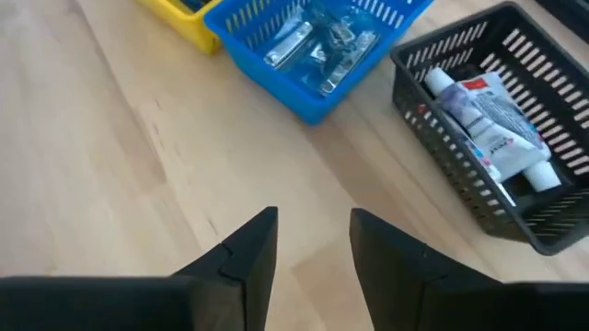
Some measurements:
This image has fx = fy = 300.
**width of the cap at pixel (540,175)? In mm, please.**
Roughly 18 mm.

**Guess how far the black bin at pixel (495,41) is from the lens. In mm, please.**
236 mm from the camera.

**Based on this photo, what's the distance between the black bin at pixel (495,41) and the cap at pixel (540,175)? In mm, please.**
About 110 mm, straight-line.

